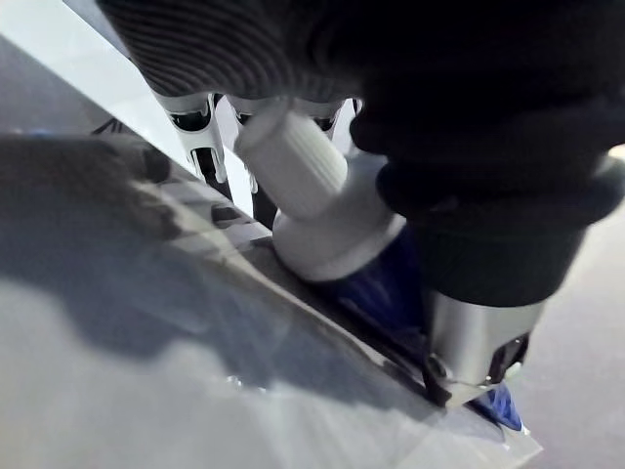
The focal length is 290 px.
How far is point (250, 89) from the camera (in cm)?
9.7
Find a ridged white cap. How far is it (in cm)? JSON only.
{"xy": [298, 166], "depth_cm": 8.3}
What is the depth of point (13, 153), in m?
0.144
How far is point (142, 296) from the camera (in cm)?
12.2
